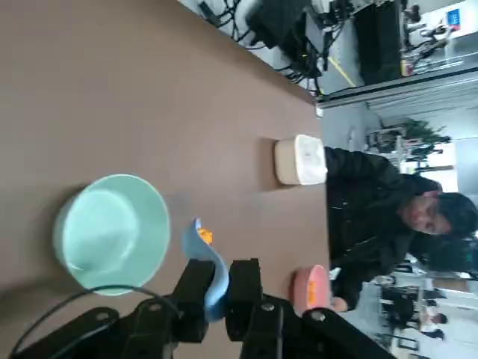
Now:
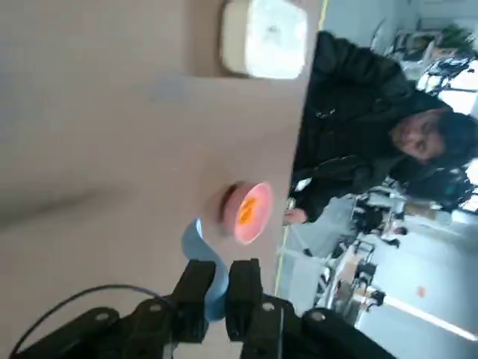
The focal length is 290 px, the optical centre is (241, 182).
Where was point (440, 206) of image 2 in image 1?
[469, 275]
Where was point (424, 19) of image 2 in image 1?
[384, 119]
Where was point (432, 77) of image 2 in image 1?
[409, 162]
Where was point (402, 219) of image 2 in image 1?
[435, 305]
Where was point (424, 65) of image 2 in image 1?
[399, 154]
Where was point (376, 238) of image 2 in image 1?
[416, 332]
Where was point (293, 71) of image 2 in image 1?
[322, 178]
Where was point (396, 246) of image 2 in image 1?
[442, 338]
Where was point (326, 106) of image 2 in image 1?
[339, 200]
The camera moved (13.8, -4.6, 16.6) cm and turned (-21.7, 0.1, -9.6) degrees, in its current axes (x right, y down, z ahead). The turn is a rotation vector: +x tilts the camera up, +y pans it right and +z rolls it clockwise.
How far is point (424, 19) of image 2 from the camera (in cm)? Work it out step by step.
Match in image 1: (384, 119)
Lens distortion: small
With the camera's turn undone = (384, 119) rotated by (21.7, -0.1, 9.6) degrees = (426, 19)
Disparity in x = 426 - 424 = 2 px, too small to triangulate
Estimated depth ≈ 614.0 cm
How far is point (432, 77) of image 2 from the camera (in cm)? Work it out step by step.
Match in image 1: (409, 162)
Lens distortion: small
With the camera's turn undone = (409, 162) rotated by (21.7, -0.1, 9.6) degrees = (433, 76)
Disparity in x = 433 - 432 = 1 px, too small to triangulate
Estimated depth ≈ 540.9 cm
